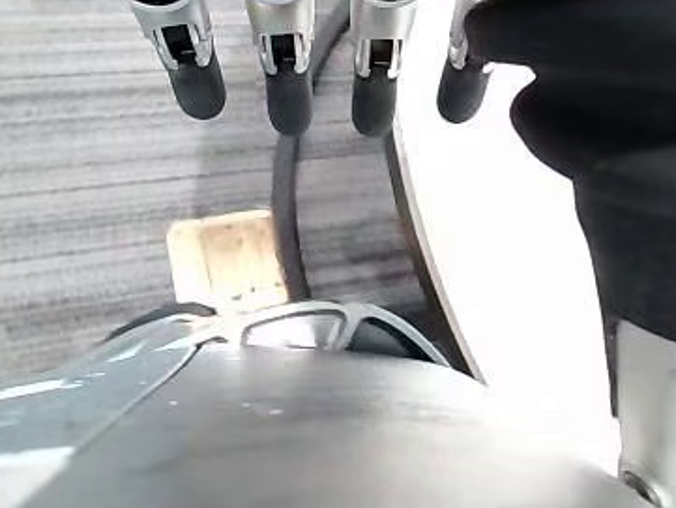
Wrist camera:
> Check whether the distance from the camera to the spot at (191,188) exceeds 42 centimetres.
yes
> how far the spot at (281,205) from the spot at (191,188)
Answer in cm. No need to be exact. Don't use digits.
nine centimetres
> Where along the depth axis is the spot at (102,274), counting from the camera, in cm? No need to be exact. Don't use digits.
fifty-four centimetres
